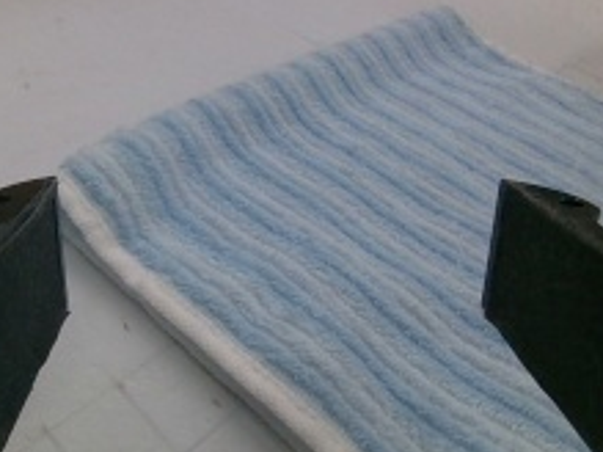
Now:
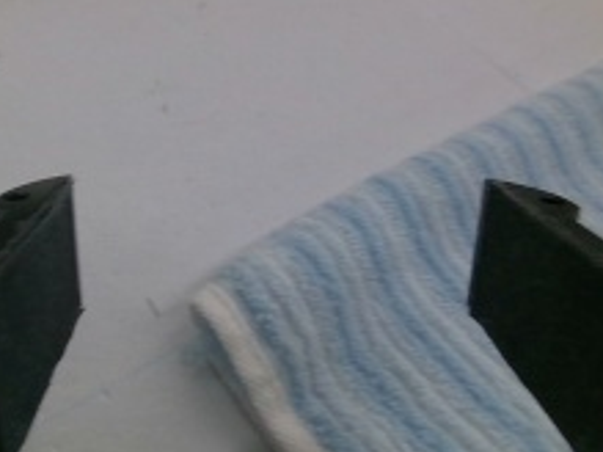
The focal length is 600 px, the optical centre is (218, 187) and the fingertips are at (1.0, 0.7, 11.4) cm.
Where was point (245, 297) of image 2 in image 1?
[78, 173]
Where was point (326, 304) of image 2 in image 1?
[143, 174]
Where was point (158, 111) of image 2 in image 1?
[21, 88]
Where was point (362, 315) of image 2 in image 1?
[177, 185]
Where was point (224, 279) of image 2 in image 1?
[64, 167]
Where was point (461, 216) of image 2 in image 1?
[261, 122]
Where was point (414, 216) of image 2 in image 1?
[219, 121]
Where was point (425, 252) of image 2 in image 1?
[231, 145]
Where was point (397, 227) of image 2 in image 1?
[205, 128]
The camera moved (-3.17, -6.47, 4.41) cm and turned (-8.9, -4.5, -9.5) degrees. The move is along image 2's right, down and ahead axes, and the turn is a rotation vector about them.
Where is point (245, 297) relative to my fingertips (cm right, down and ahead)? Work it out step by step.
In image 1: (78, 173)
Lens distortion: small
With the camera's turn undone = (78, 173) rotated by (8.9, 4.5, 9.5) degrees = (137, 61)
Shift in y = 61 − 297 = -236 px
Pixels from centre = 61 − 187 = -126 px
Depth = (focal length × move down − pixels from centre × move ahead) / shift = (600 × (-6.47) − (-126) × 4.41) / (-236) = (-3882 − (-555.66)) / (-236) = -3326.34 / (-236) = 14.1 cm
Right of the camera = (x − centre x) × depth / focal length = (245 − 218) × 14.1 / 600 = 0.6 cm
Down from the camera = (y − centre y) × depth / focal length = (297 − 187) × 14.1 / 600 = 2.6 cm
Offset = (right, down, depth) − fingertips = (0.6, 2.6, 14.1) − (1.0, 0.7, 11.4) = (-0.4, 1.9, 2.7) cm
Would closing now pinch that exact spot? no
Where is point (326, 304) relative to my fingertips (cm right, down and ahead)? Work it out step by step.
In image 1: (143, 174)
Lens distortion: small
With the camera's turn undone = (143, 174) rotated by (8.9, 4.5, 9.5) degrees = (200, 72)
Shift in y = 72 − 304 = -232 px
Pixels from centre = 72 − 187 = -115 px
Depth = (focal length × move down − pixels from centre × move ahead) / shift = (600 × (-6.47) − (-115) × 4.41) / (-232) = (-3882 − (-507.15)) / (-232) = -3374.85 / (-232) = 14.5 cm
Right of the camera = (x − centre x) × depth / focal length = (326 − 218) × 14.5 / 600 = 2.6 cm
Down from the camera = (y − centre y) × depth / focal length = (304 − 187) × 14.5 / 600 = 2.8 cm
Offset = (right, down, depth) − fingertips = (2.6, 2.8, 14.5) − (1.0, 0.7, 11.4) = (1.6, 2.1, 3.1) cm
Would closing now pinch that exact spot? no
